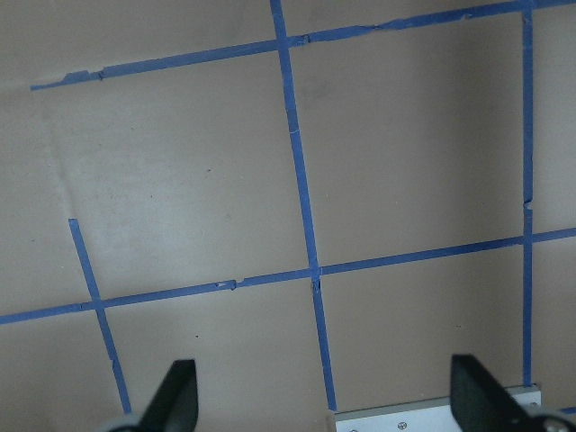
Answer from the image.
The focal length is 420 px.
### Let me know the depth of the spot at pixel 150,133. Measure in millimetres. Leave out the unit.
422

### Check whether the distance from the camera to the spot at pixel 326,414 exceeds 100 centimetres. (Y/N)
N

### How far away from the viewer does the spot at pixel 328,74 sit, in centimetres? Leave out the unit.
41.1

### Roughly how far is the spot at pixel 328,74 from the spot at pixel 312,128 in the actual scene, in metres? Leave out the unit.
0.055

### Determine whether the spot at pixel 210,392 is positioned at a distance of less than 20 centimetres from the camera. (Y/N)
N

